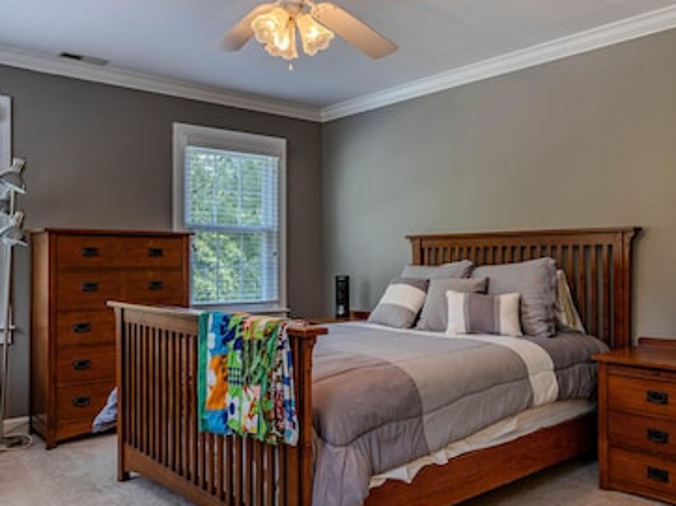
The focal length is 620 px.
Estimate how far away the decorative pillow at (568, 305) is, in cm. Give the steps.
Endpoints: (558, 268), (582, 333)
True span ≈ 40.2 cm
Span in the image = √((582 − 558)² + (333 − 268)²) = 69 px
Distance = focal length × true span / span in the image = 620 × 40.2 / 69 = 361.2 cm
